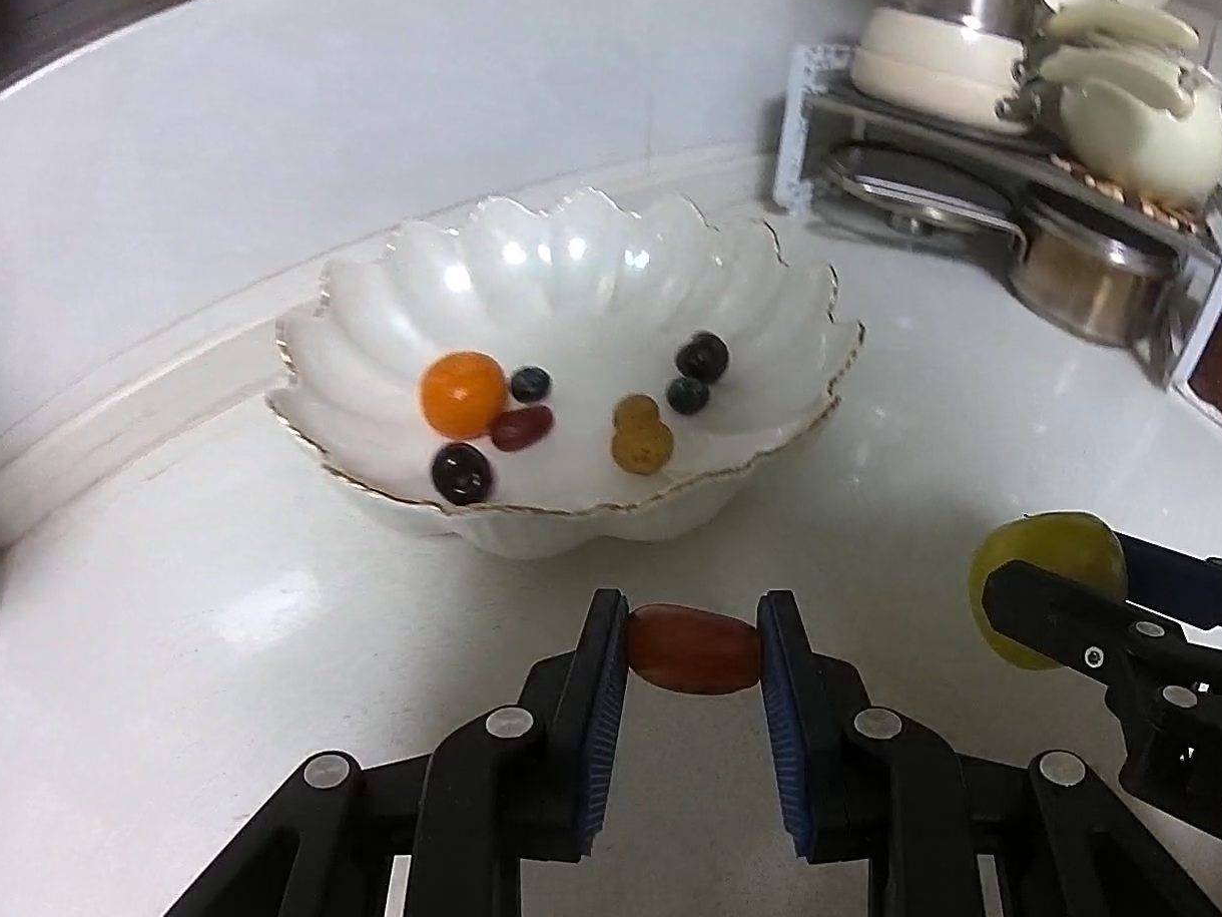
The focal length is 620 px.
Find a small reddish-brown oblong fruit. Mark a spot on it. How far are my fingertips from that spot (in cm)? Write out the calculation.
Where the fingertips would meet: pixel (690, 611), depth ≈ 13.1 cm
Small reddish-brown oblong fruit: pixel (694, 647), depth ≈ 11.5 cm
Ahead = object depth - fingertip depth = 11.5 - 13.1 = -1.6 cm
Right of the fingertips ≈ 0.1 cm
Down from the fingertips ≈ 0.3 cm
Straight-line distance = sqrt(ahead^2 + right^2 + down^2) = sqrt((-1.6)^2 + 0.1^2 + 0.3^2) = 1.6 cm
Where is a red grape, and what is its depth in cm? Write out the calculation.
Pixel: (523, 428)
Opposite edges: (491, 436), (553, 420)
Apparent size = sqrt((553 - 491)^2 + (436 - 420)^2) = 64 px
Actual size ≈ 3.1 cm
Depth = focal length * actual size / apparent size = 620 * 3.1 / 64 = 30.0 cm
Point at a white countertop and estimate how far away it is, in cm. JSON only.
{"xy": [196, 674], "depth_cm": 18.7}
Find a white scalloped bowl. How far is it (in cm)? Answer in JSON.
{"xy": [377, 313], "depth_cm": 31.6}
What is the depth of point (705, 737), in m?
0.20
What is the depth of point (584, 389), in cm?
32.8
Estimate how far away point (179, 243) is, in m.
0.25
